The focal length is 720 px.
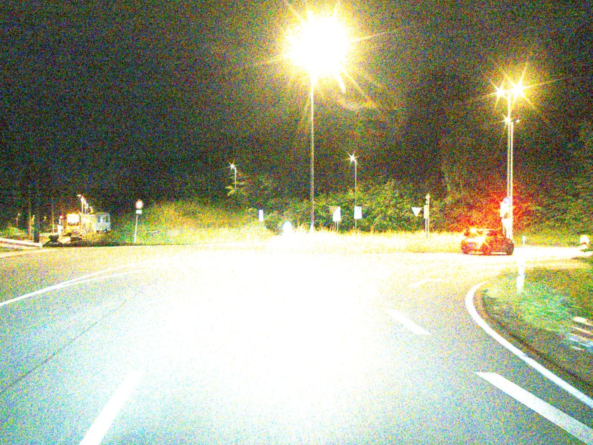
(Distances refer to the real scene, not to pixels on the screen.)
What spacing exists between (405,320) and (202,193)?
5723cm

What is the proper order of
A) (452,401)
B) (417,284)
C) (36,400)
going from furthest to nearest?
(417,284)
(452,401)
(36,400)

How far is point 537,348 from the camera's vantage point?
1037 cm

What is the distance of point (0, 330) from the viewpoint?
9.61 metres

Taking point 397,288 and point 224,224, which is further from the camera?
point 224,224

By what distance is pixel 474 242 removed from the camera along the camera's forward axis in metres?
45.7

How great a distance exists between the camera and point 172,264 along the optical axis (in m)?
25.0

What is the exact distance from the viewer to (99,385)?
6.59m

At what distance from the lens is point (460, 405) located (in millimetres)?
6325

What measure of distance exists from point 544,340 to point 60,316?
747 cm

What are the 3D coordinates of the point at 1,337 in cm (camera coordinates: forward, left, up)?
(905, 378, -140)

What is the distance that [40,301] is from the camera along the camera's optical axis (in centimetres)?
1307

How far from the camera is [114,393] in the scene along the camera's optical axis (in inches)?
250

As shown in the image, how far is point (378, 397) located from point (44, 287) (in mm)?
10786

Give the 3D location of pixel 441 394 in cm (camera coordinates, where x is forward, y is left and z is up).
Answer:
(675, -134, -152)

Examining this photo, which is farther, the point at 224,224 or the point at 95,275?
the point at 224,224

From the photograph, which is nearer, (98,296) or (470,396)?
(470,396)

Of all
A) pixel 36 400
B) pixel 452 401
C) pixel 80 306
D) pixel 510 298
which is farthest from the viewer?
pixel 510 298

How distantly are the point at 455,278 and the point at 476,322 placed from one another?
12.6 m

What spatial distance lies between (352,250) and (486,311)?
25.0 m

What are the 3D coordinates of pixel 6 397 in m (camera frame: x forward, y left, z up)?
(6.08, 2.50, -1.44)

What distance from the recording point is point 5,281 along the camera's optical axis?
54.5 feet

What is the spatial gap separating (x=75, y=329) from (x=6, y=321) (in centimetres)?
134
